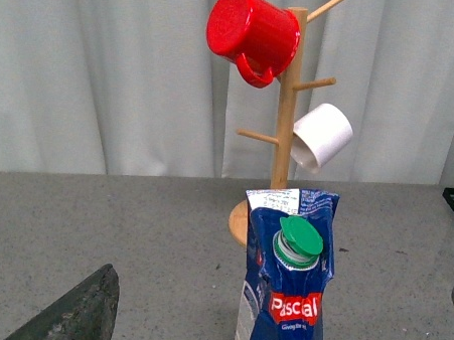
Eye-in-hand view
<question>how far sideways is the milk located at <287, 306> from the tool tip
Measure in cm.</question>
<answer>1.6 centimetres to the right</answer>
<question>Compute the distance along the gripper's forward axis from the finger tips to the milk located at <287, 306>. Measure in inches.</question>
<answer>4.2 inches</answer>
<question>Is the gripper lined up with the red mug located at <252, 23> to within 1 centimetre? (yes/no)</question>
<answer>no</answer>
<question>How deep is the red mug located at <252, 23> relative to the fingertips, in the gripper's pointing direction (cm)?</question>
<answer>32.9 centimetres</answer>
